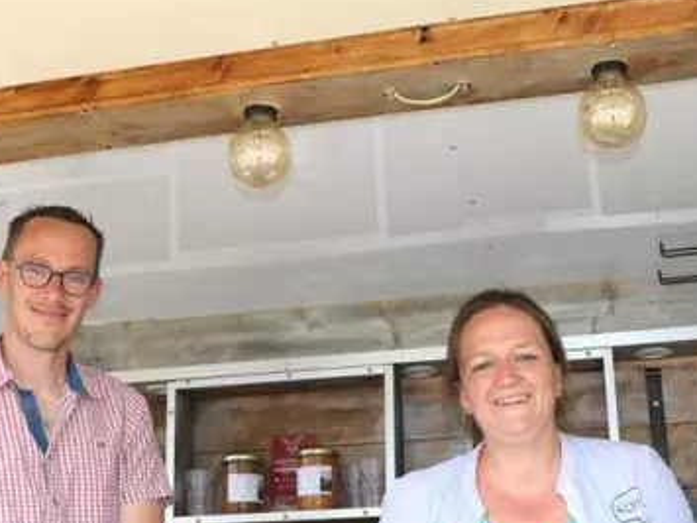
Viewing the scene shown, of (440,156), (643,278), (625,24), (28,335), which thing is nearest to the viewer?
(28,335)

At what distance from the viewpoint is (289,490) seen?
13.3ft

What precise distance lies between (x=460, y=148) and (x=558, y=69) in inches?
25.7

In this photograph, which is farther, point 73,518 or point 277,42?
point 277,42

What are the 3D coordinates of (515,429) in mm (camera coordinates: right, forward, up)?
(241, 1899, -243)

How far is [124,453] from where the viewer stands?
7.15ft

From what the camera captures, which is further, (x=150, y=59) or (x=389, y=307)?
(x=389, y=307)

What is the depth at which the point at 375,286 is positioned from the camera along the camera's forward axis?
4.12 m

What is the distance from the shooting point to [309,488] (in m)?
3.88

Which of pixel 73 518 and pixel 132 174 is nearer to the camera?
pixel 73 518

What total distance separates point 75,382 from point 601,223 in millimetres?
1937

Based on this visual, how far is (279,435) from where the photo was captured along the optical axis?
418 cm

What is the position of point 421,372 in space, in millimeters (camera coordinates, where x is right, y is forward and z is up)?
(226, 4092, -346)

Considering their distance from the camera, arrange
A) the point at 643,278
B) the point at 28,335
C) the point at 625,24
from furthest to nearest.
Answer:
the point at 643,278 → the point at 625,24 → the point at 28,335

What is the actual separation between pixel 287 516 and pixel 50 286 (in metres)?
1.94

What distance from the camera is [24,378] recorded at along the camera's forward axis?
211 cm

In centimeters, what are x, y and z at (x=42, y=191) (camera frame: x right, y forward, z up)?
(-79, 340, 18)

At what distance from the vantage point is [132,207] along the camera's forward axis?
11.5 feet

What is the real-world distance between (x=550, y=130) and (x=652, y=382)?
1.28 meters

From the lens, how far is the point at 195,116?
270cm

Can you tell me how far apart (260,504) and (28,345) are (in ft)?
6.46

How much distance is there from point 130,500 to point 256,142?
803 mm

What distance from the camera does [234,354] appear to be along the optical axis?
14.0 feet
